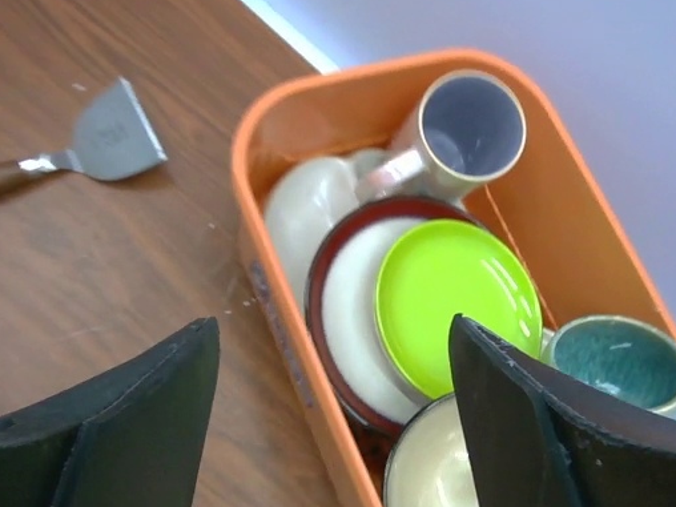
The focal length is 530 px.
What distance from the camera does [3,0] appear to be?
0.520 meters

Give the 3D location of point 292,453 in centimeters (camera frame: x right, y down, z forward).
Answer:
(-4.0, 17.3, 45.0)

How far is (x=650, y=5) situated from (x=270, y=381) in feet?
1.362

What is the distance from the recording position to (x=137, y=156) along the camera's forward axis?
475 mm

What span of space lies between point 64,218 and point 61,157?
0.189 feet

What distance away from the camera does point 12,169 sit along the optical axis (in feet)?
1.469

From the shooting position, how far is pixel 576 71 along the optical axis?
0.438 metres

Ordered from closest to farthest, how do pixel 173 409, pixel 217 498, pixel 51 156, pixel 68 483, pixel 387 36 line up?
1. pixel 68 483
2. pixel 173 409
3. pixel 217 498
4. pixel 51 156
5. pixel 387 36

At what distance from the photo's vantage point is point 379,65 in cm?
40.0

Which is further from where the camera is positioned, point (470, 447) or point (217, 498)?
point (217, 498)

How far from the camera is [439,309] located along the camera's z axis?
0.413 m

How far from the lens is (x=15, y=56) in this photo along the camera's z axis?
1.650 ft

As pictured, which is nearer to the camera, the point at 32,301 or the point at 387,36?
the point at 32,301

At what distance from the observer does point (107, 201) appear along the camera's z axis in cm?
48.0

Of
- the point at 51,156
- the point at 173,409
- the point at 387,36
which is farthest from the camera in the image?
the point at 387,36

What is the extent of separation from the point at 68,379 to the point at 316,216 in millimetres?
249

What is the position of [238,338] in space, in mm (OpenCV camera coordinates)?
(-89, 77, 471)

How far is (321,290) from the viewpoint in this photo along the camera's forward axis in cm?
39.9

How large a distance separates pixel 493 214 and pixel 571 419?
46.2 cm

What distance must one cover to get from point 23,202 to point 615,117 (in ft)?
1.703

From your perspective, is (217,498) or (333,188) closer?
(217,498)

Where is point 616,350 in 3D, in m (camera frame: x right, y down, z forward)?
(0.212, 0.074, 0.393)

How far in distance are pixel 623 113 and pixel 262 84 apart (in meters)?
0.352
